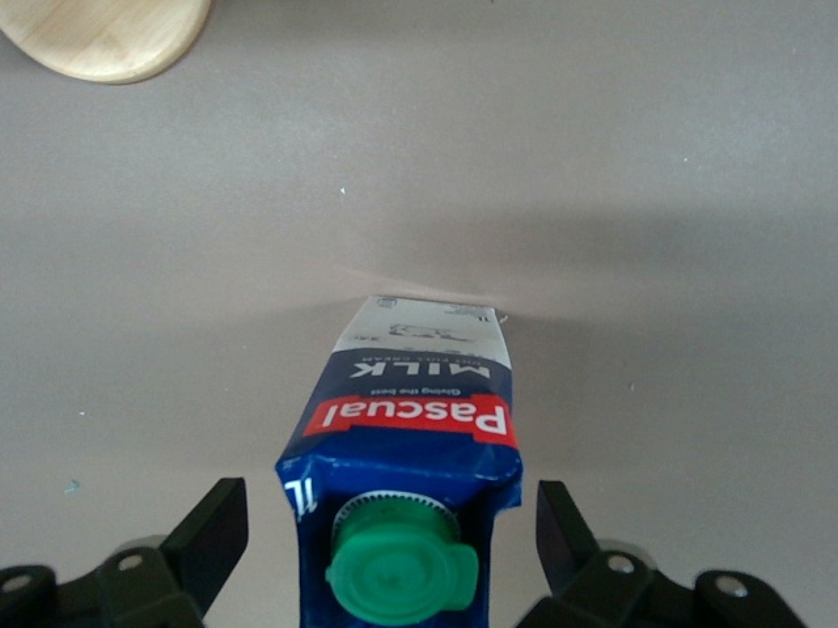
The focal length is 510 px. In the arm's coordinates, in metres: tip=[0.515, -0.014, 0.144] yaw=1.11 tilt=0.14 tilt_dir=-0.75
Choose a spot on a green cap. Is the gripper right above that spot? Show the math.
Green cap: at (400, 569)
Spot straight below the gripper: (391, 511)
Gap right in the picture ~ 0.006 m
Gap up in the picture ~ 0.014 m (measured in the arm's xy plane; from this camera angle, the point appears below the landing spot)
Picture right, in the arm's axes = (cos(yaw), sin(yaw)) = (cos(1.11), sin(1.11)) = (0.445, 0.896)
Picture up, in the arm's axes = (-sin(yaw), cos(yaw)) = (-0.896, 0.445)
Move = gap right * picture right + gap up * picture up = 0.006 * (0.445, 0.896) + 0.014 * (-0.896, 0.445) = (-0.010, 0.012) m
New position = tip + move = (0.515, -0.014) + (-0.010, 0.012) = (0.505, -0.002) m
Length of the move = sqrt((-0.010)**2 + 0.012**2) = 0.016 m
Lined up (within 0.02 m)? 0.016 < 0.02, so yes
